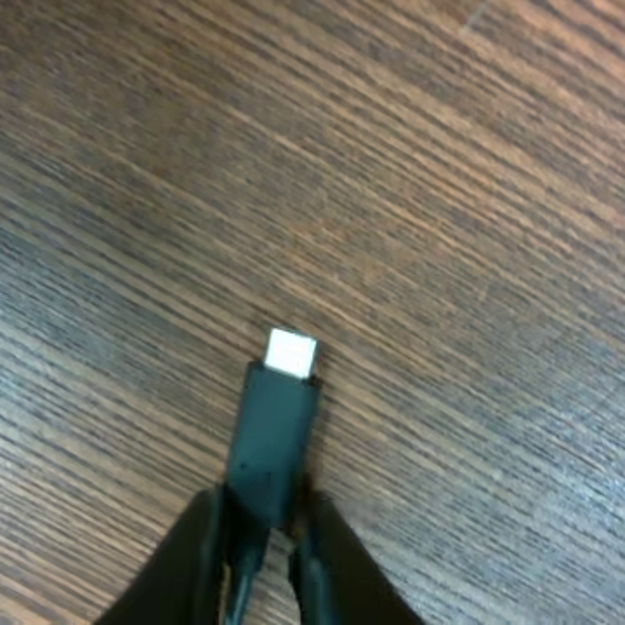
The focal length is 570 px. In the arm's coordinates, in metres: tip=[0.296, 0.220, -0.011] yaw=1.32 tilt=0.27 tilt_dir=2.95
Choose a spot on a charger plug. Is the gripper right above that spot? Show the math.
Charger plug: at (276, 433)
Going straight down, the gripper lands at: (261, 517)
Gap right in the image ≈ 0.002 m
Gap up in the image ≈ 0.016 m
Image right, in the arm's axes = (cos(yaw), sin(yaw)) = (cos(1.32), sin(1.32)) = (0.248, 0.969)
Image up, in the arm's axes = (-sin(yaw), cos(yaw)) = (-0.969, 0.248)
Move = gap right × image right + gap up × image up = 0.002 × (0.248, 0.969) + 0.016 × (-0.969, 0.248) = (-0.015, 0.006) m
Target = tip + move = (0.296, 0.220) + (-0.015, 0.006) = (0.281, 0.226) m
Length of the move = √((-0.015)² + 0.006²) = 0.016 m
Lined up (within 0.02 m)? 0.016 < 0.02, so yes
